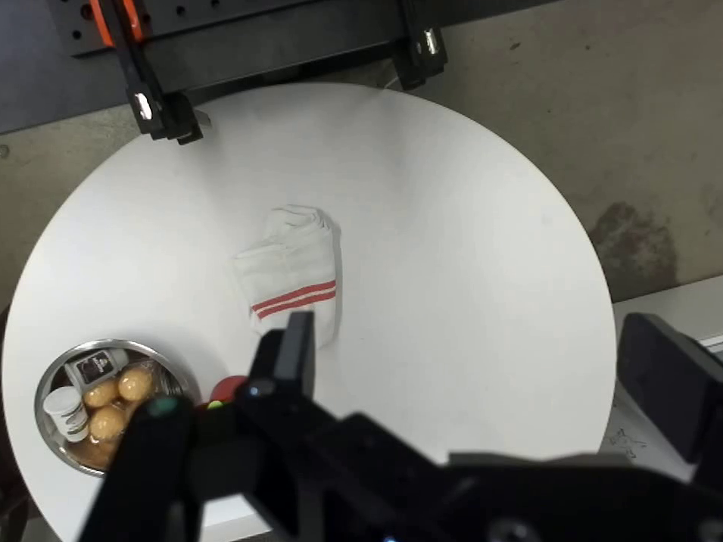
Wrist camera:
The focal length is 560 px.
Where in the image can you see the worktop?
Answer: (464,248)
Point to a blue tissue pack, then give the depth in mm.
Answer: This image doesn't seem to have a blue tissue pack in it.
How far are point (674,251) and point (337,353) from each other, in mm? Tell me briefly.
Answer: About 1282 mm.
